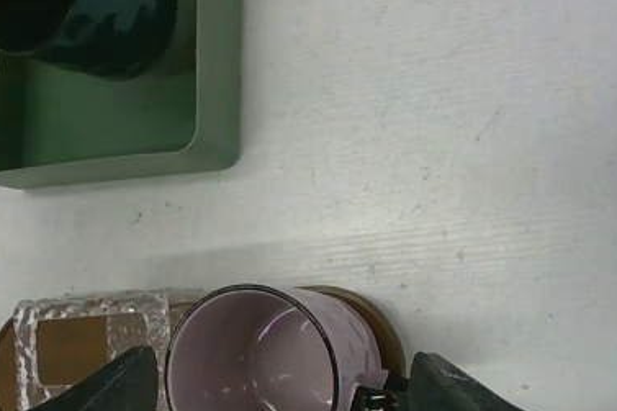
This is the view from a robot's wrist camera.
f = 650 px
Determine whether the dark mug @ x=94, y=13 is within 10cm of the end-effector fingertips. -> No.
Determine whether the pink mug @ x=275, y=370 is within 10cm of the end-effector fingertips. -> No.
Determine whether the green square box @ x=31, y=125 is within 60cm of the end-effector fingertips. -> Yes.
